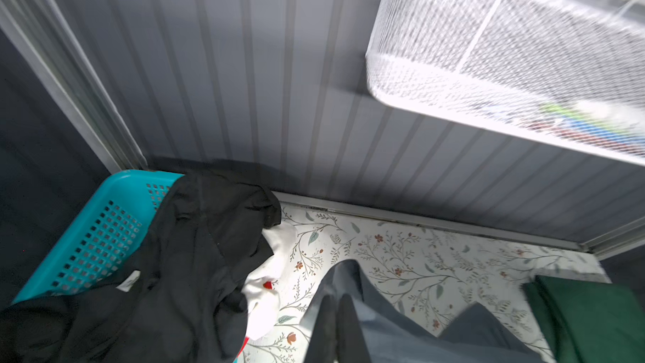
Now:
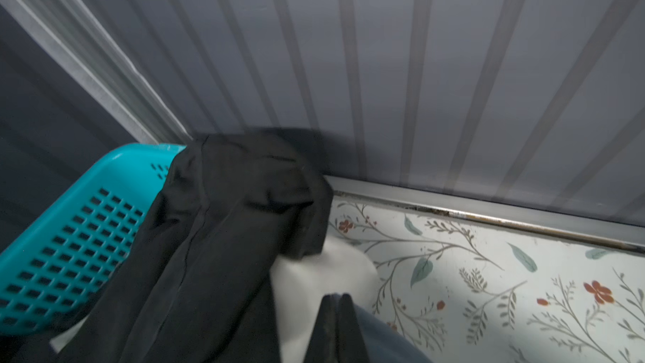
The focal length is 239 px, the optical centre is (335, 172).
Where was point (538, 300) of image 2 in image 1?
[358, 244]
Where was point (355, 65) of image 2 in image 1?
[285, 139]
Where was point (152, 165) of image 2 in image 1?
[148, 184]
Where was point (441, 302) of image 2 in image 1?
[321, 250]
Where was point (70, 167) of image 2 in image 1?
[56, 184]
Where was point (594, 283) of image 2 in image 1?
[378, 235]
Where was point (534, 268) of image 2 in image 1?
[358, 231]
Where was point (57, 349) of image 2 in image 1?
[125, 290]
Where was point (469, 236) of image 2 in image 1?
[335, 220]
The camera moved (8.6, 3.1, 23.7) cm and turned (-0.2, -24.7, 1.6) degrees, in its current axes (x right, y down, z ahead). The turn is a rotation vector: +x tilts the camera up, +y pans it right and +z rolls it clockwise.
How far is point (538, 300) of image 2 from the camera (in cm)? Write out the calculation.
Match in image 1: (358, 244)
Lens distortion: small, but non-square pixels can throw off triangulation
Depth by eye ≈ 21.5 cm
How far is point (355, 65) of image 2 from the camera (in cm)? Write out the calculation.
Match in image 1: (285, 139)
Lens distortion: small
Corrected for the turn = (285, 139) rotated by (0.2, 24.7, -1.6) degrees = (389, 138)
Shift in y = 138 − 65 = 73 px
Pixels from centre = 138 − 172 = -34 px
Depth = (focal length × move down − pixels from centre × move ahead) ÷ shift = (239 × 3.1 − (-34) × 23.7) ÷ 73 = (740.9 − (-805.8)) ÷ 73 = 1546.7 ÷ 73 = 21.2 cm
